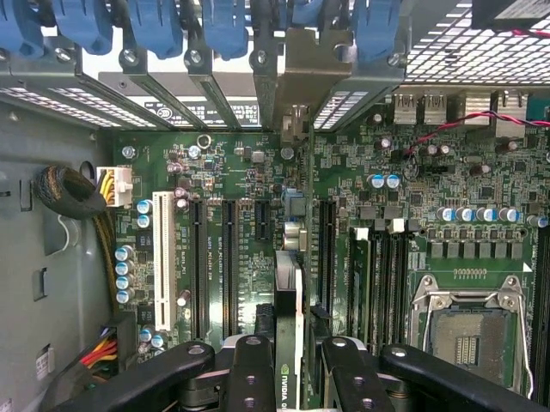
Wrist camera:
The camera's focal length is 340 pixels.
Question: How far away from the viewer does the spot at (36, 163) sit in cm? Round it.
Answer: Approx. 16 centimeters.

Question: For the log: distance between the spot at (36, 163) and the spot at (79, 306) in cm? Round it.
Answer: Approx. 8 centimeters.

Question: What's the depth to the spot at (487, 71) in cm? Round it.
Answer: Approx. 15 centimeters.

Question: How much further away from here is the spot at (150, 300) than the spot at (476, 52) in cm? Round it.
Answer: Approx. 9 centimeters.

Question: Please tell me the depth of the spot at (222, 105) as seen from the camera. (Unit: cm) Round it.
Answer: Approx. 15 centimeters.

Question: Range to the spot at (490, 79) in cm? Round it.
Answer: Approx. 17 centimeters.

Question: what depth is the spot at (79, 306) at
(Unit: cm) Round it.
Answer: Approx. 19 centimeters.

